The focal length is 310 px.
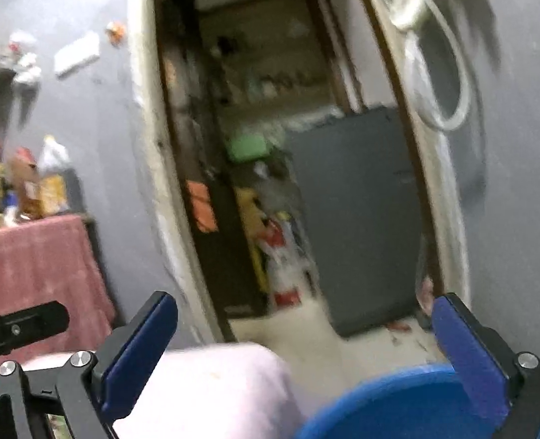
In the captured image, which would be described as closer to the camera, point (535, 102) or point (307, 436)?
point (307, 436)

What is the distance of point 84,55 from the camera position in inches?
28.08

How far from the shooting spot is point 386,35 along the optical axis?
69.4 cm

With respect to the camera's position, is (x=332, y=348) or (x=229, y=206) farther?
(x=229, y=206)

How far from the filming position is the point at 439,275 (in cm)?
78.8

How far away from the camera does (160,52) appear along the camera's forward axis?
0.799 metres

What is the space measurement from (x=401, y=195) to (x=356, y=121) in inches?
12.92

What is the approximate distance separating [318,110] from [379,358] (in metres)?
1.566

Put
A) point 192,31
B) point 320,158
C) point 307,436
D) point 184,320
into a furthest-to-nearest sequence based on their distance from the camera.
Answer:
1. point 192,31
2. point 320,158
3. point 184,320
4. point 307,436

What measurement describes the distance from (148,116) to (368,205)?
79.9 cm

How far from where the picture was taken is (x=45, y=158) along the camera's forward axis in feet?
2.255

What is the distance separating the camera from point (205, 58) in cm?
156.4

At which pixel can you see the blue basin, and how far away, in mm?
(403, 431), 314 mm

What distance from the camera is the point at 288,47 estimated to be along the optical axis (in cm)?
188.0

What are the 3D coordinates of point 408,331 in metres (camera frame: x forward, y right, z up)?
(1.060, 0.534, -0.449)

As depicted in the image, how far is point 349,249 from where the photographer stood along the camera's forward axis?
3.612 ft

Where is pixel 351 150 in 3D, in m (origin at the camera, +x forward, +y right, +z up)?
(1.064, 0.294, 0.250)

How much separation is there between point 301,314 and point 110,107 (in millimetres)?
1289
